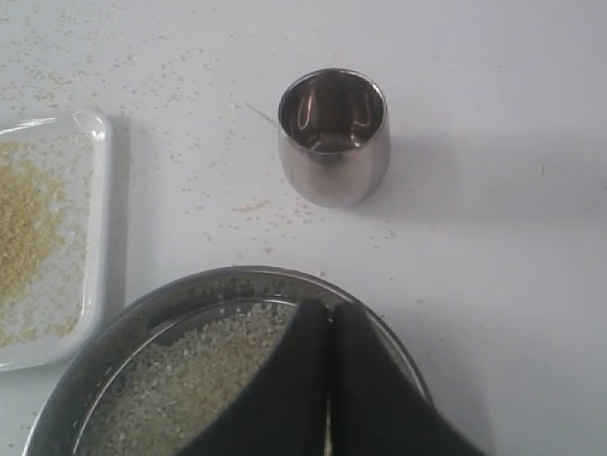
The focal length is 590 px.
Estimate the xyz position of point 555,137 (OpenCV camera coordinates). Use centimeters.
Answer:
(18.4, -6.6, 42.2)

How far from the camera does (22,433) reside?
37.0 cm

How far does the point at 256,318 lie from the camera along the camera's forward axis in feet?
1.25

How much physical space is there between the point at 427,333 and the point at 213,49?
0.973ft

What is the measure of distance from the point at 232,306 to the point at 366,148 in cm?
13.1

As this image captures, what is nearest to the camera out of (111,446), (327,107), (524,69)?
(111,446)

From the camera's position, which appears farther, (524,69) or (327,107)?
(524,69)

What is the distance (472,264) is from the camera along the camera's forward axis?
38.5 cm

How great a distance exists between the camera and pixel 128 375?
1.211 feet

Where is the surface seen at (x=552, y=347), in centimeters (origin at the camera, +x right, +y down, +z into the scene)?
(14.9, 7.1, 35.6)

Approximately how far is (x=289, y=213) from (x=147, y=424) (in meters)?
0.16

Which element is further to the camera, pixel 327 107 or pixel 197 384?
pixel 327 107

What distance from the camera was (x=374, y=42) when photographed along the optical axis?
484 mm

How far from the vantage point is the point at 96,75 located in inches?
19.71

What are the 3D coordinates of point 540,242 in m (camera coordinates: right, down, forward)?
(0.156, 0.010, 0.387)

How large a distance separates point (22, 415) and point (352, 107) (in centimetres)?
27.8

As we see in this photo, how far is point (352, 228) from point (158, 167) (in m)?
0.16

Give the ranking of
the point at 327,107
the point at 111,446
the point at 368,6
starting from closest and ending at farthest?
1. the point at 111,446
2. the point at 327,107
3. the point at 368,6

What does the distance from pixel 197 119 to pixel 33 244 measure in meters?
0.15

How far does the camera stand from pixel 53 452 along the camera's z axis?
0.34 metres

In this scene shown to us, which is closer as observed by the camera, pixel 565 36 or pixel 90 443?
pixel 90 443

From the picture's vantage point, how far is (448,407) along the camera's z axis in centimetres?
34.8

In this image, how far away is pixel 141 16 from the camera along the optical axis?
529mm
